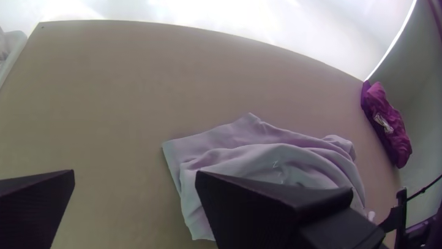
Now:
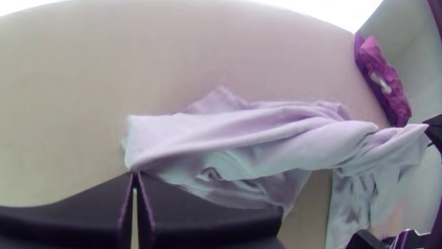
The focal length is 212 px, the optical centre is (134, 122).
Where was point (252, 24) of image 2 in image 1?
[273, 68]
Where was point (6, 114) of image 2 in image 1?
[51, 105]
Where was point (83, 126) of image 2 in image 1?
[126, 128]
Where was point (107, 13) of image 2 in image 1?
[154, 40]
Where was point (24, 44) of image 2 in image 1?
[76, 50]
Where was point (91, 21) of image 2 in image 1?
[140, 44]
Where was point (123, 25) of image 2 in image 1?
[167, 53]
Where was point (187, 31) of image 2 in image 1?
[220, 66]
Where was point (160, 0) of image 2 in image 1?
[199, 38]
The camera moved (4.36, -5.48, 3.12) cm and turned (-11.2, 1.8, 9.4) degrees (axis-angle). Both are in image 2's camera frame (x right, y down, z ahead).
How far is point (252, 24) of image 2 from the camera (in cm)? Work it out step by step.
Same point in image 1: (273, 68)
Lens distortion: too large to triangulate
Depth ≈ 33.8 cm
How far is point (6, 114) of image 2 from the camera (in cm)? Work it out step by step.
Same point in image 1: (51, 105)
Lens distortion: too large to triangulate
Depth ≈ 28.7 cm
